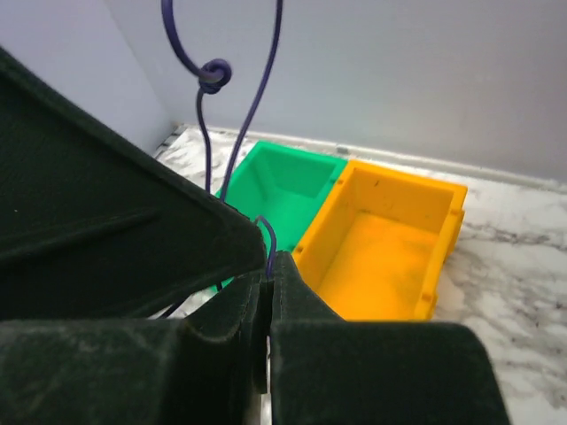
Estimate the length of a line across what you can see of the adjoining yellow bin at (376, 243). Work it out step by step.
True span ≈ 11.9 cm
Edge pixels: (308, 229), (443, 262)
Span in the image = sqrt((443 - 308)^2 + (262 - 229)^2) = 139 px
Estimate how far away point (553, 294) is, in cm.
31.9
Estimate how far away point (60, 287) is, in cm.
7.5
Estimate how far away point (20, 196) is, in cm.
6.8
